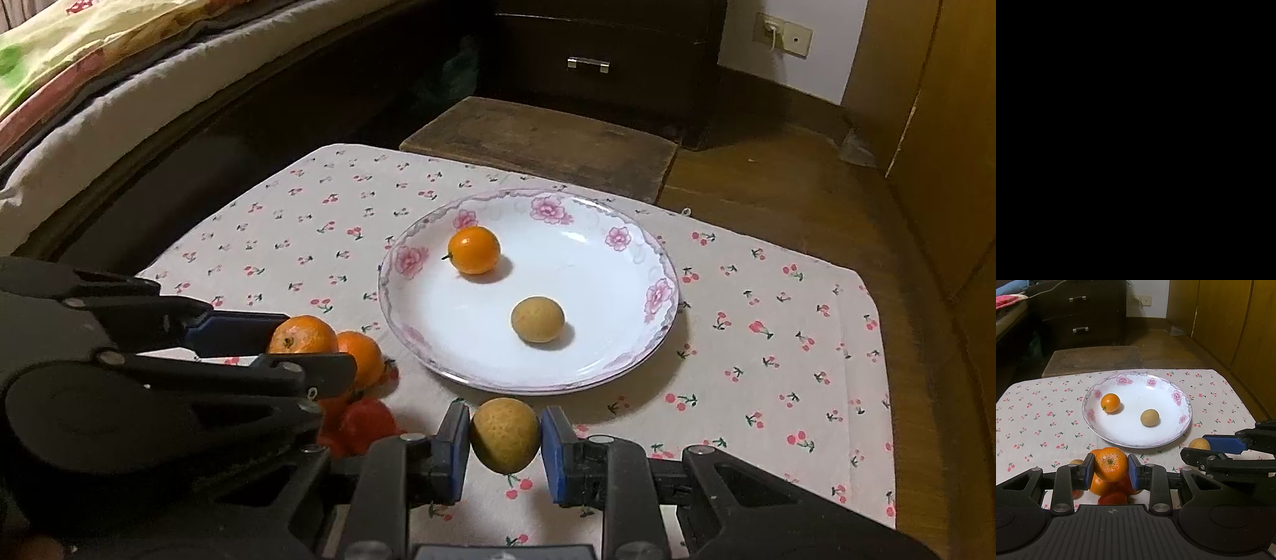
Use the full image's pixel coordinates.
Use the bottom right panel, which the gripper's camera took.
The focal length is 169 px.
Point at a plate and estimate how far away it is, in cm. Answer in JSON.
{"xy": [1185, 422], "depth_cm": 24.8}
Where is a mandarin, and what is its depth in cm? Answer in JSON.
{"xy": [1110, 464], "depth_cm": 14.4}
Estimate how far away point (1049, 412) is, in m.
0.319
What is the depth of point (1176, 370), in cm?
38.9
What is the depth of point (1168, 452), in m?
0.246
